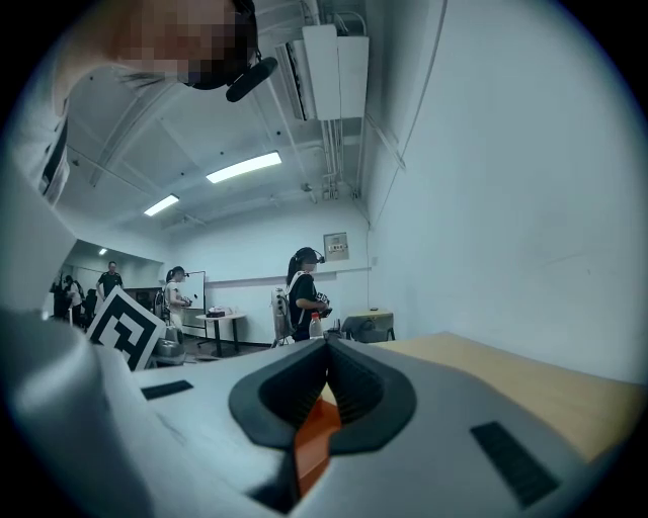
Prompt: What's the distance to point (426, 346) from the camera position?
Response: approximately 0.64 m

Prompt: How far do you reckon point (221, 339) is from point (397, 274)?
Response: approximately 3.93 m

Prompt: Of the bottle and point (351, 208), which is a longer way from the camera?
Response: point (351, 208)

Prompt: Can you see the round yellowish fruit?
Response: no

